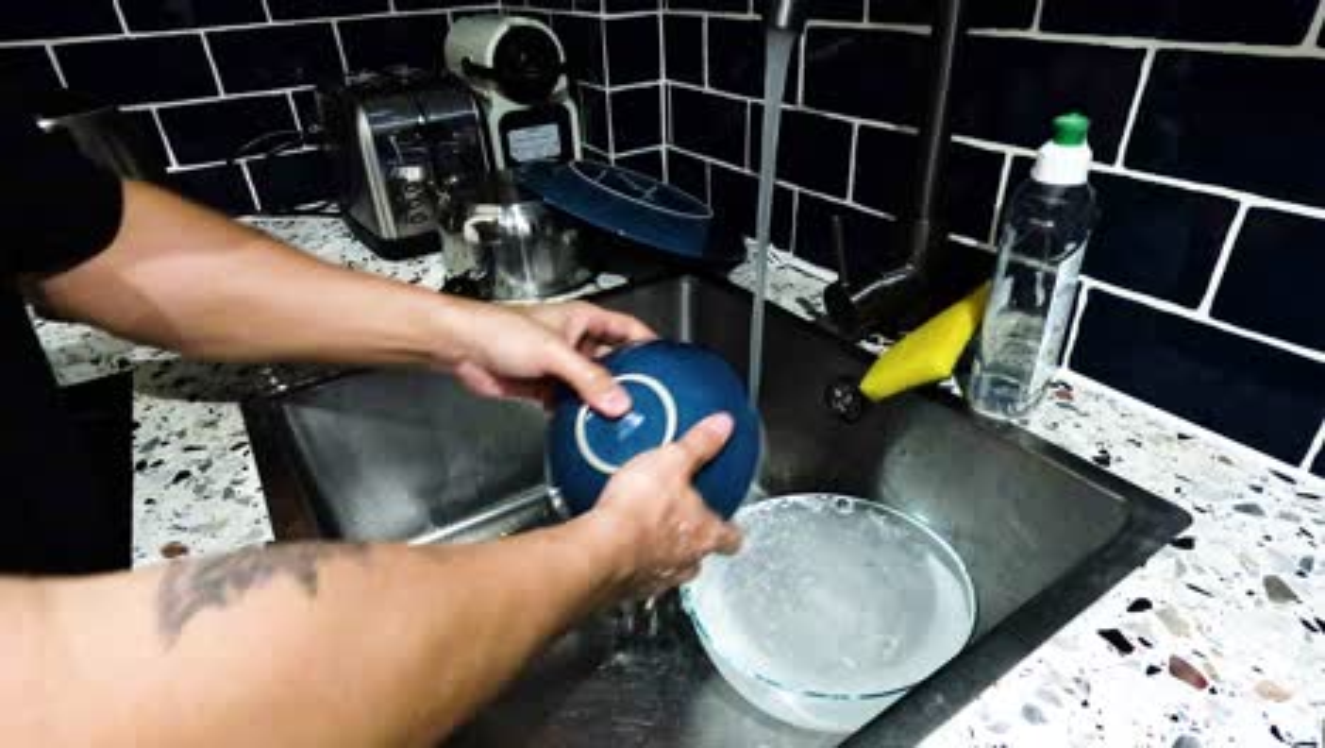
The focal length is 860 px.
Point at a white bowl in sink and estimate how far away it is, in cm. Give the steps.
Location: (830, 607)
Endpoints: (692, 619), (975, 599)
Span in the image = sqrt((975 - 692)^2 + (619 - 599)^2) = 284 px
True span: about 21.9 cm
Distance = focal length * true span / span in the image = 860 * 21.9 / 284 = 66.3 cm
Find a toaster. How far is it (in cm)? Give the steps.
Location: (400, 154)
Endpoints: (397, 259), (403, 69)
Span in the image = sqrt((403 - 397)^2 + (259 - 69)^2) = 190 px
True span: about 20.1 cm
Distance = focal length * true span / span in the image = 860 * 20.1 / 190 = 91.0 cm
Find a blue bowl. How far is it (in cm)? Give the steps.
Location: (652, 426)
Endpoints: (547, 449), (748, 403)
Span in the image = sqrt((748 - 547)^2 + (449 - 403)^2) = 206 px
True span: about 12.8 cm
Distance = focal length * true span / span in the image = 860 * 12.8 / 206 = 53.4 cm
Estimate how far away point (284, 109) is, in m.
1.04
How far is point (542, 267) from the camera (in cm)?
85.9
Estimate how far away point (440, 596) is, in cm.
37.3
